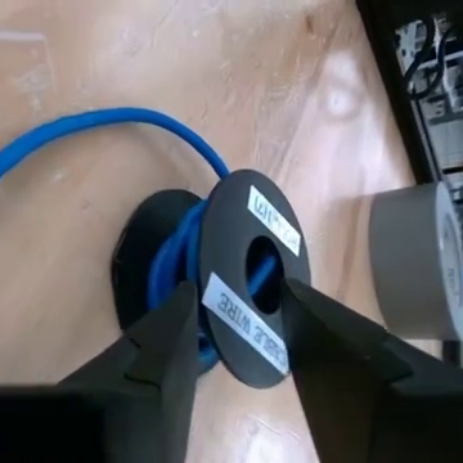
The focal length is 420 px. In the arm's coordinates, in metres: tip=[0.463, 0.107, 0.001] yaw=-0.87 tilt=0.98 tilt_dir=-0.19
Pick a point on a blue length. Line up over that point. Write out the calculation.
Blue length: at (189, 246)
Going straight down, the gripper lands at: (223, 300)
Error right in the image ~ -0.007 m
Error up in the image ~ 0.015 m
Image right, in the arm's axes = (cos(yaw), sin(yaw)) = (cos(-0.87), sin(-0.87)) = (0.645, -0.764)
Image up, in the arm's axes = (-sin(yaw), cos(yaw)) = (0.764, 0.645)
Move = error right * image right + error up * image up = -0.007 * (0.645, -0.764) + 0.015 * (0.764, 0.645) = (0.007, 0.015) m
New position = tip + move = (0.463, 0.107) + (0.007, 0.015) = (0.470, 0.122) m
Distance to move = sqrt(0.007**2 + 0.015**2) = 0.017 m
Lined up to begin with (within 0.02 m)? 0.017 < 0.02, so yes
